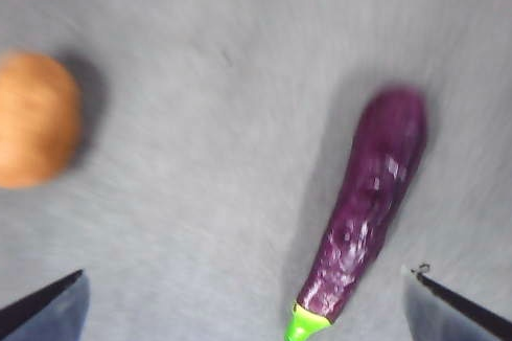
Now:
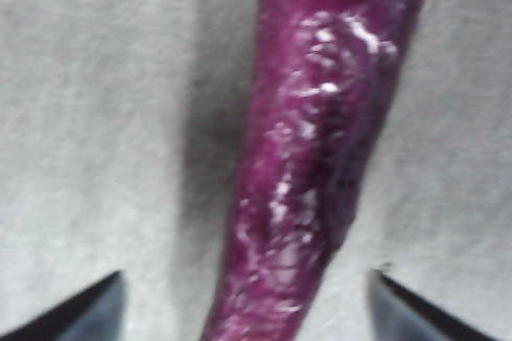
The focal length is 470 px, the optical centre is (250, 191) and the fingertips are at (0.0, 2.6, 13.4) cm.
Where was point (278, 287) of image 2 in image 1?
[344, 268]
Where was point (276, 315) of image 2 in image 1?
[341, 283]
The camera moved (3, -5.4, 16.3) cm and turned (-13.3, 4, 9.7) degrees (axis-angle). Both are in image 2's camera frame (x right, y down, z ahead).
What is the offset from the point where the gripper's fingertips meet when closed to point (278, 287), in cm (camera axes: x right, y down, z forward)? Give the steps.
Match in image 1: (344, 268)
Lens distortion: small
Without the rotation = (344, 268) rotated by (13.3, -4, -9.7) degrees = (312, 145)
Disparity in y = 145 - 287 = -142 px
Pixels from centre = 145 - 191 = -46 px
Depth = (focal length * move down - pixels from centre * move ahead) / disparity = (470 * (-5.4) - (-46) * 16.3) / (-142) = (-2538 - (-749.8)) / (-142) = -1788.2 / (-142) = 12.6 cm
Right of the camera = (x - centre x) * depth / focal length = (278 - 250) * 12.6 / 470 = 0.8 cm
Down from the camera = (y - centre y) * depth / focal length = (287 - 191) * 12.6 / 470 = 2.6 cm
From the fingertips = (right, down, depth) - fingertips = (0.8, 2.6, 12.6) - (0.0, 2.6, 13.4) = (0.8, 0.0, -0.8) cm
Between the fingers? yes
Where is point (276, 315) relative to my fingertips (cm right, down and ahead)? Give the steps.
Match in image 1: (341, 283)
Lens distortion: small
Without the rotation = (341, 283) rotated by (13.3, -4, -9.7) degrees = (311, 159)
Disparity in y = 159 - 315 = -156 px
Pixels from centre = 159 - 191 = -32 px
Depth = (focal length * move down - pixels from centre * move ahead) / disparity = (470 * (-5.4) - (-32) * 16.3) / (-156) = (-2538 - (-521.6)) / (-156) = -2016.4 / (-156) = 12.9 cm
Right of the camera = (x - centre x) * depth / focal length = (276 - 250) * 12.9 / 470 = 0.7 cm
Down from the camera = (y - centre y) * depth / focal length = (315 - 191) * 12.9 / 470 = 3.4 cm
From the fingertips = (right, down, depth) - fingertips = (0.7, 3.4, 12.9) - (0.0, 2.6, 13.4) = (0.7, 0.8, -0.5) cm
Between the fingers? yes
